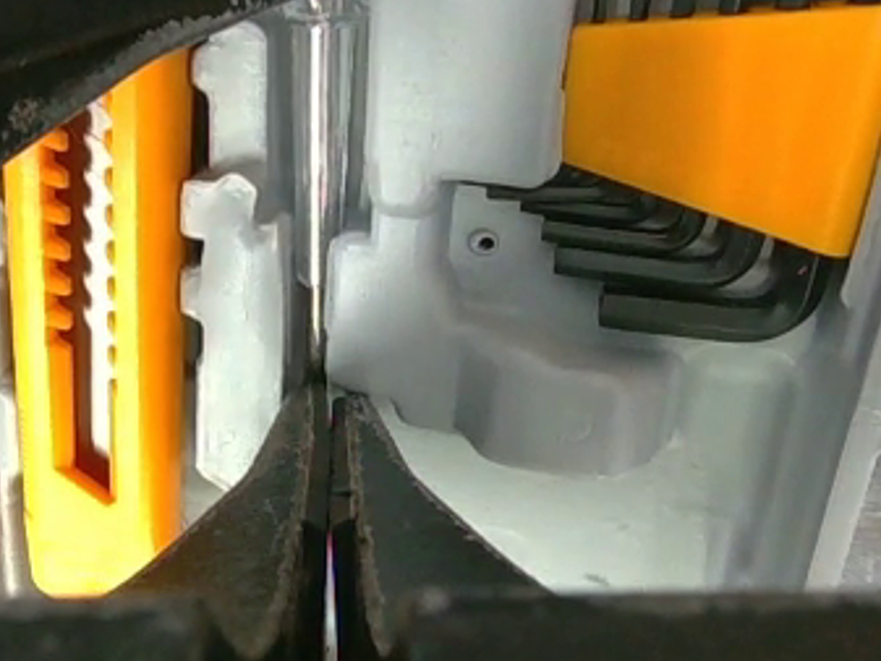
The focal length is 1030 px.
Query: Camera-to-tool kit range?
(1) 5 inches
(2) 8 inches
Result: (1)
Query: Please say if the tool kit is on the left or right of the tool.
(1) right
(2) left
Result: (1)
